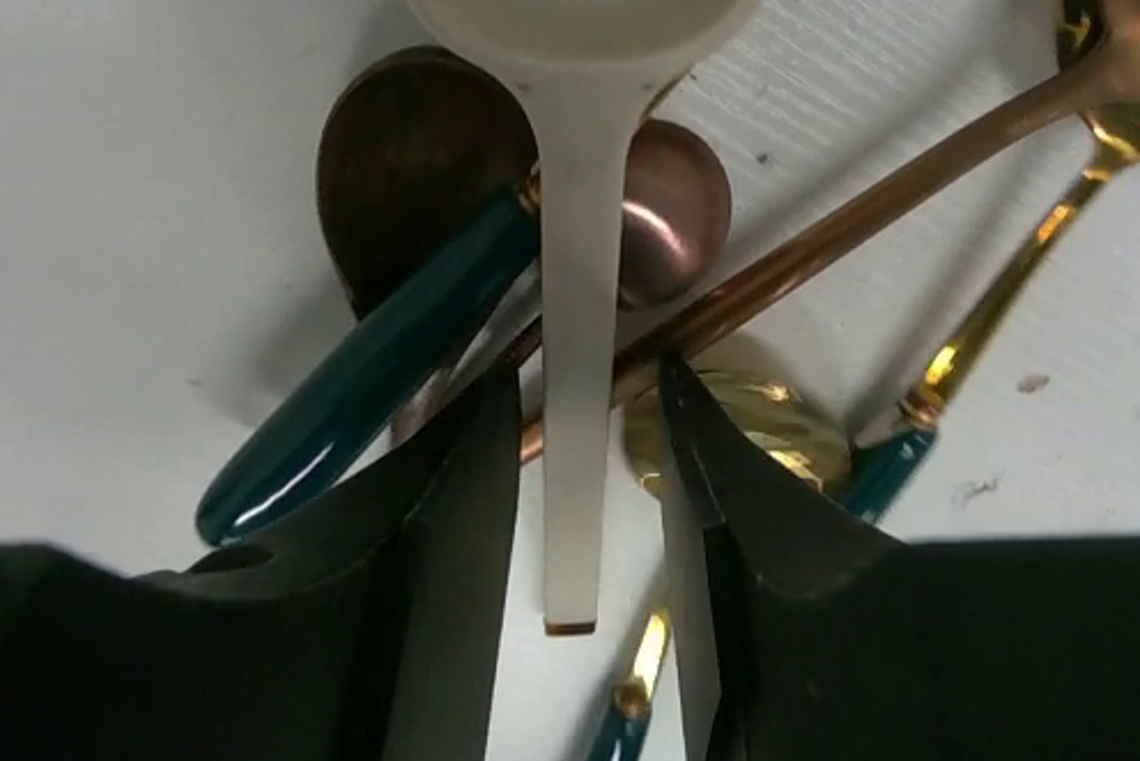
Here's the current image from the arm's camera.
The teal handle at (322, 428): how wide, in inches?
The width of the teal handle at (322, 428) is 0.5 inches.
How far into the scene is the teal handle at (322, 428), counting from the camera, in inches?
The camera is separated from the teal handle at (322, 428) by 5.3 inches.
